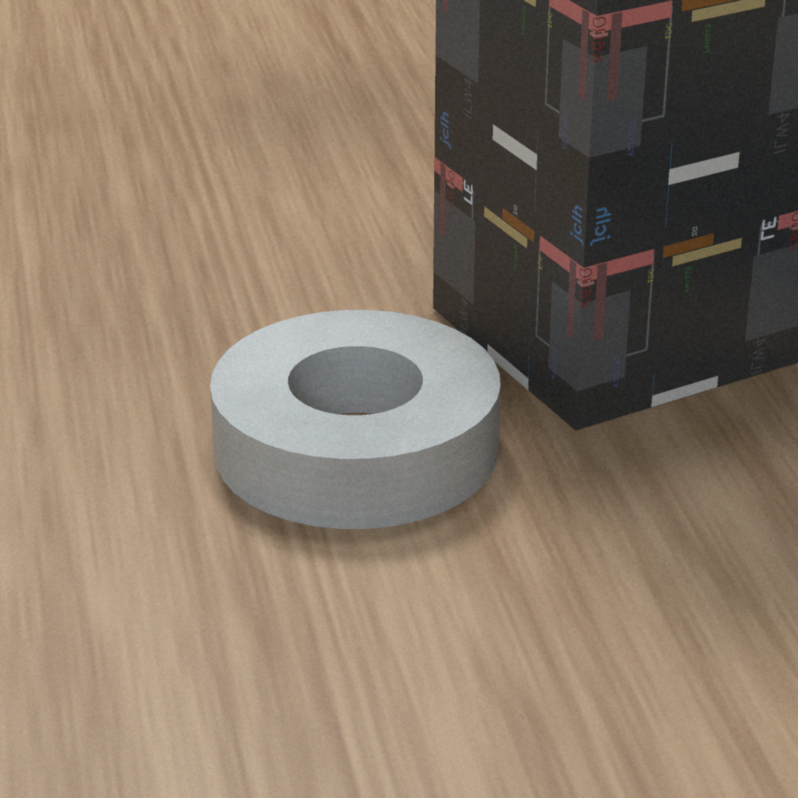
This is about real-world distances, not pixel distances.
1. How distant is pixel (443, 61) from pixel (468, 118)?
1.7 cm.
2. Work out how far pixel (516, 742) is from pixel (653, 297).
13.3 cm.
3. Are the camera and pixel (653, 297) separated by more than 30 cm? Reply YES or NO.
YES.
4. Which is the more faraway one, pixel (431, 187) or pixel (725, 161)?
Pixel (431, 187).
5. what is distance between pixel (725, 161) and pixel (431, 187)
15.2 cm.
6. Depth difference? pixel (333, 516) vs. pixel (516, 742).
6.1 cm.
7. Please tell me the depth of pixel (443, 61) as seen from the camera.
50.3 cm.
8. depth of pixel (468, 118)
49.8 cm.
